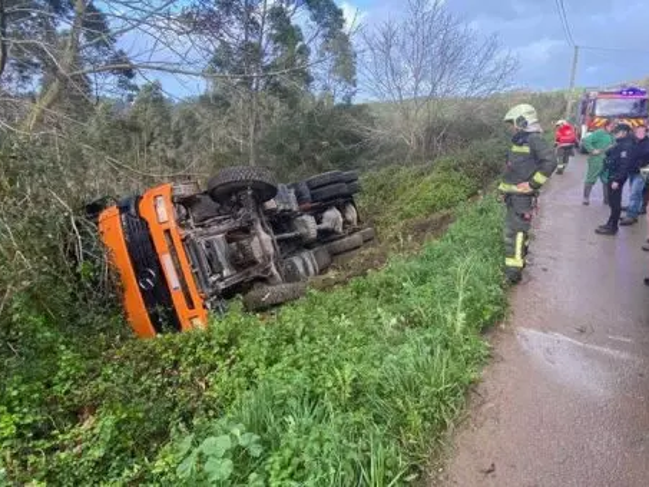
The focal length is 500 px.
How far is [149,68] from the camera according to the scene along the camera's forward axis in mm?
5653

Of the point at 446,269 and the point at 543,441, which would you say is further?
the point at 446,269

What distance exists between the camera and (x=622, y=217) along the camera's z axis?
7.86 meters

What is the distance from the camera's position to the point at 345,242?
27.8ft

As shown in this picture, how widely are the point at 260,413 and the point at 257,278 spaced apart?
3.62m

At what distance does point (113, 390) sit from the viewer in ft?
12.7

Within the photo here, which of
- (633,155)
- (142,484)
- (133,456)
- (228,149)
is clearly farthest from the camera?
(228,149)

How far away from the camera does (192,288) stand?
541 centimetres

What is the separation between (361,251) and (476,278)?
164 inches

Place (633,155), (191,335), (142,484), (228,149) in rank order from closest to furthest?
(142,484)
(191,335)
(633,155)
(228,149)

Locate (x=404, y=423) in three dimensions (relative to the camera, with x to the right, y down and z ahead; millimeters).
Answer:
(443, 986, 2731)

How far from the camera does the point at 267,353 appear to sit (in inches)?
150

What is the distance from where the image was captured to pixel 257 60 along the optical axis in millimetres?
7328

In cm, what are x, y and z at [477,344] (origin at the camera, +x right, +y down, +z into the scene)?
(110, 72, 352)

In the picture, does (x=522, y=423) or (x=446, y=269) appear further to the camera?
(x=446, y=269)

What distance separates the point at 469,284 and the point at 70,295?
153 inches

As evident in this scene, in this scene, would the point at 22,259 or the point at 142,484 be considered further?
the point at 22,259

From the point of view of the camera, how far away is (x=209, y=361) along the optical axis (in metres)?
4.13

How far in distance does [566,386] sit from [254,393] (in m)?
2.01

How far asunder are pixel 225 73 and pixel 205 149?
50.4 feet

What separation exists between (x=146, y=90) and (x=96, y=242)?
218cm

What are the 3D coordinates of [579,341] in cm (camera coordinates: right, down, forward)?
(202, 78, 384)

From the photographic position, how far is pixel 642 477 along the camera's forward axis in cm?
236
